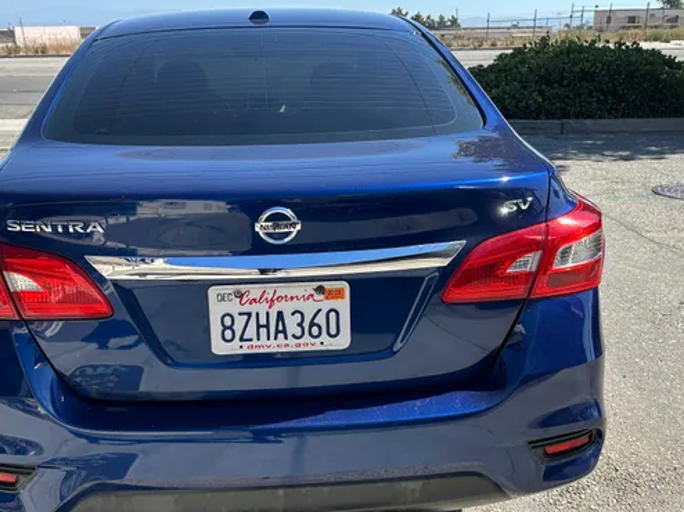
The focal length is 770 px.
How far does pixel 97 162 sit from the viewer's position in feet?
6.58

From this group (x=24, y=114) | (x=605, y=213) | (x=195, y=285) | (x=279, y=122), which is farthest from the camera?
(x=24, y=114)

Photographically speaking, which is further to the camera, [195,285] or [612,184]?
[612,184]

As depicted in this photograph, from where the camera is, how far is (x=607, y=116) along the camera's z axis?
10.7 metres

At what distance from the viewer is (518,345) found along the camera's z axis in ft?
6.47

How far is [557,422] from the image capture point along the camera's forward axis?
2003mm

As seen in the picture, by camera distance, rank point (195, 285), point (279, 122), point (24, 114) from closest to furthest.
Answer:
1. point (195, 285)
2. point (279, 122)
3. point (24, 114)

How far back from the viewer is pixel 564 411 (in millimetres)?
2009

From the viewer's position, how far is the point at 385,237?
182 cm

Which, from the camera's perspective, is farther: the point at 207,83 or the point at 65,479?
the point at 207,83

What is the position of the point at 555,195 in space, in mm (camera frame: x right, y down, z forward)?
(547, -154, 2010)

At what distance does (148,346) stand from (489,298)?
0.85 m

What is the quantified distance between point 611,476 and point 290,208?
1853 millimetres

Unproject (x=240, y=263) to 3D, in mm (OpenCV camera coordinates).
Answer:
(-236, 18, 1768)

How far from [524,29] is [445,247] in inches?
2130

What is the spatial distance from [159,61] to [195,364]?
1373 mm

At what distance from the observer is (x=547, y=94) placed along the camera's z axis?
34.6ft

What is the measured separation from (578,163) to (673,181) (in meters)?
1.14

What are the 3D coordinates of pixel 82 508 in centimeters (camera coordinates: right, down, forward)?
(-65, 63, 186)

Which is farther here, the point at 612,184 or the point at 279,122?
the point at 612,184

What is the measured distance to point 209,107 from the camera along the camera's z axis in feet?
8.12

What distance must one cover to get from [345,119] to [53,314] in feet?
3.62

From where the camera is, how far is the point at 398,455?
1873mm
